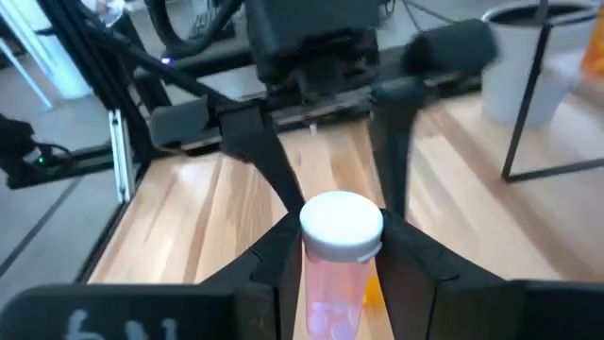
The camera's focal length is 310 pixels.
<question>Judging from the image, how far is the spot at pixel [331, 45] from the pink medicine bottle at [337, 269]?</question>
<answer>approx. 4 in</answer>
<question>Check which of the spot at pixel [390, 115] and the pink medicine bottle at [337, 269] is farther from the camera.</question>
<answer>the spot at pixel [390, 115]</answer>
<question>Give an estimate of the distance between the spot at pixel [324, 291] and the spot at pixel [119, 228].</question>
<answer>approx. 17 in</answer>
<question>Could you estimate how far the spot at pixel [17, 123] is from the camera?</question>
<answer>approx. 22 in</answer>
<question>Work out which of the spot at pixel [324, 291] and the spot at pixel [413, 102] is closer to the camera.</question>
<answer>the spot at pixel [324, 291]</answer>
<question>Depth-wise, the spot at pixel [119, 228] or the spot at pixel [331, 45]: which comes first?</question>
<answer>the spot at pixel [331, 45]</answer>
